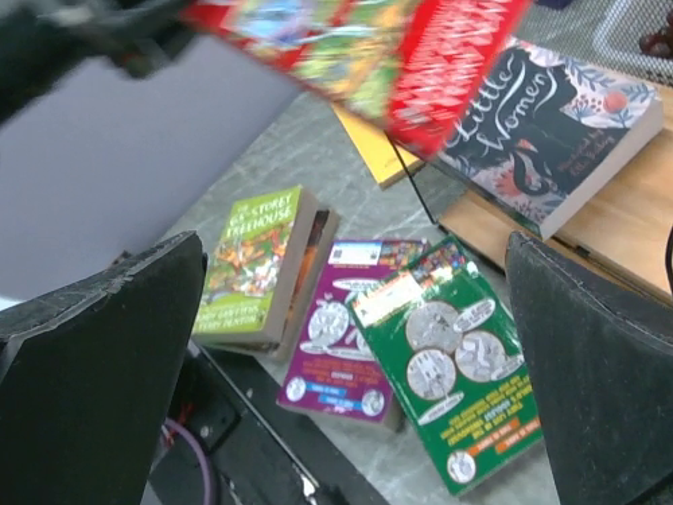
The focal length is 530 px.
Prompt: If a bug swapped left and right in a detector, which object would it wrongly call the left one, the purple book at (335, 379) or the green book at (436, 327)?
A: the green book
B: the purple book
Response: A

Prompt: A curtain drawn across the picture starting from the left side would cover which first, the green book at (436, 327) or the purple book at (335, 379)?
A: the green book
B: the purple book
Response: B

